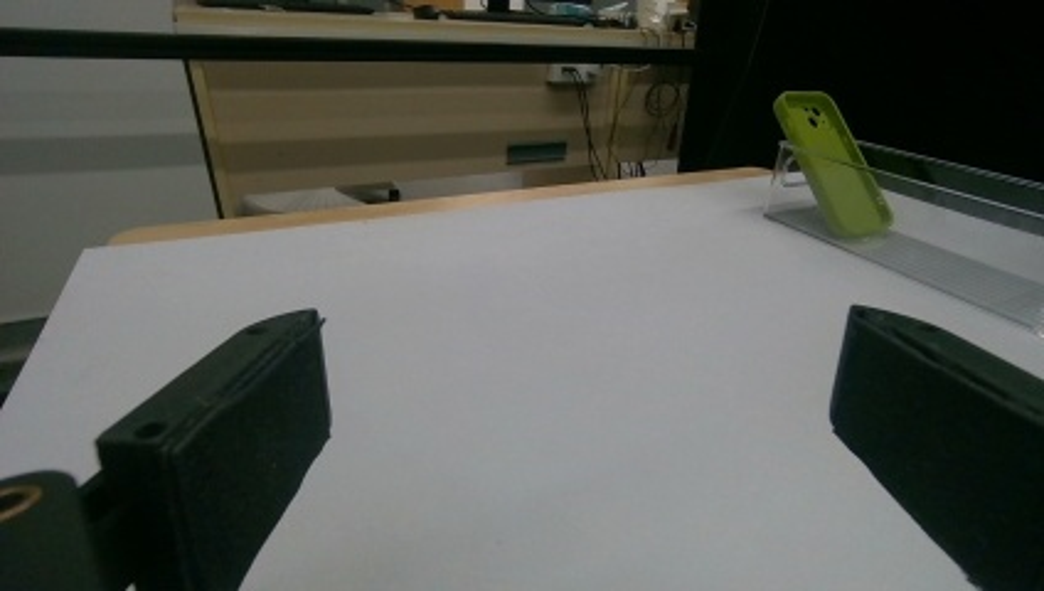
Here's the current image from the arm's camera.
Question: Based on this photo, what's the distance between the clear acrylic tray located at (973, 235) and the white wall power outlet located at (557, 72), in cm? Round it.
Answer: 136

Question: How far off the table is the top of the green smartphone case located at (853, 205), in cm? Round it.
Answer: 11

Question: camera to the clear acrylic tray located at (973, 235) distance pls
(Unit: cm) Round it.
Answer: 37

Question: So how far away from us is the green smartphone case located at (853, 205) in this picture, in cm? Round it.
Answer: 45

